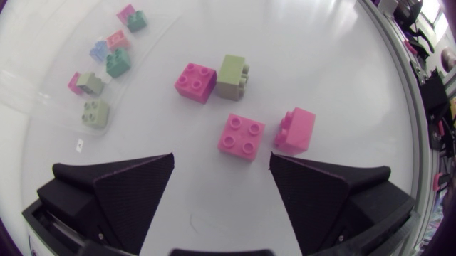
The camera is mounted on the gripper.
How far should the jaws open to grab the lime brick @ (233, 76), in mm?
25mm
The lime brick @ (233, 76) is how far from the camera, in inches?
5.3in
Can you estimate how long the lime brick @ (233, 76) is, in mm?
40mm
